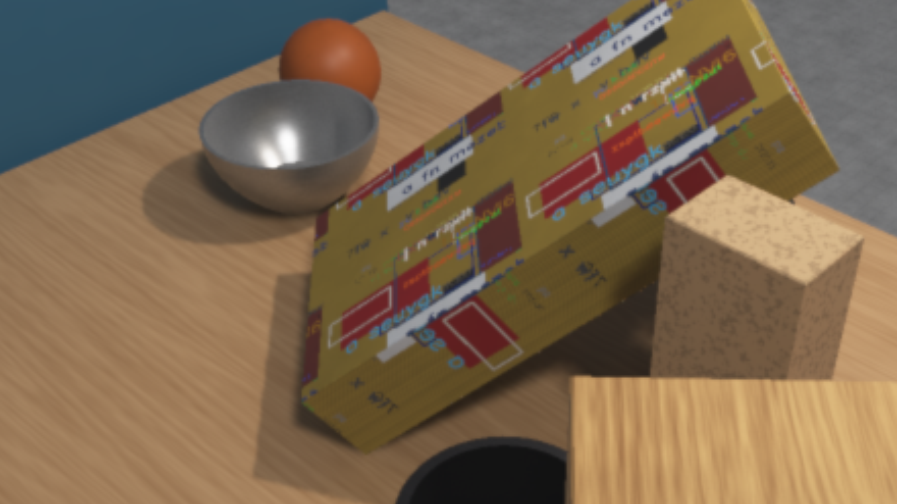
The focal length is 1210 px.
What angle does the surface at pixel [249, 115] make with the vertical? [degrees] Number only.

19

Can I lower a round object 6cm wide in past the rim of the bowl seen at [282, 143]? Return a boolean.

true

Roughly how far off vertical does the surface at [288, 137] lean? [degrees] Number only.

38

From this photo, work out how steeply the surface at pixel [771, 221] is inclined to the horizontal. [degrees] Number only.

0

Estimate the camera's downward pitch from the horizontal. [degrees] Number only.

36

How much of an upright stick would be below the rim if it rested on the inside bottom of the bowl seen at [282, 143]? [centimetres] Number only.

4

